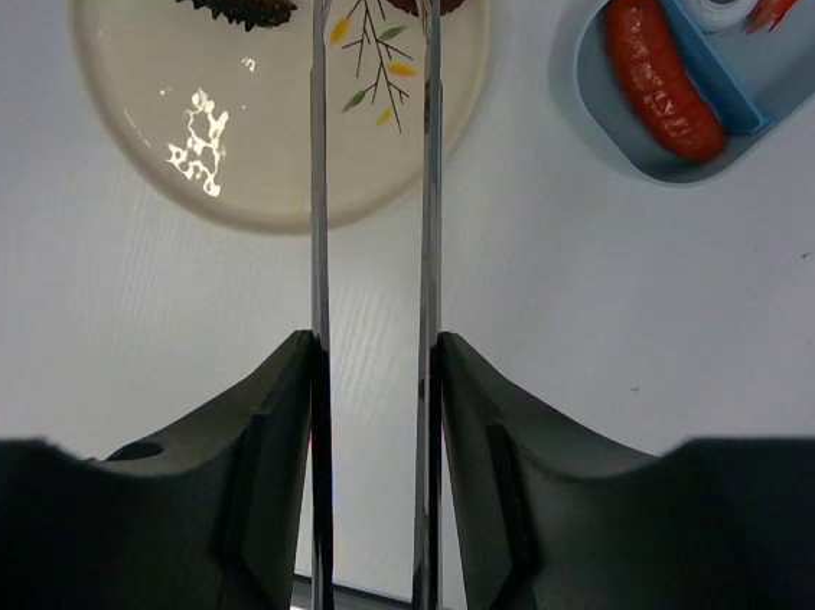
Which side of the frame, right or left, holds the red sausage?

right

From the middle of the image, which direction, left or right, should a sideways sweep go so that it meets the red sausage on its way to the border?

right

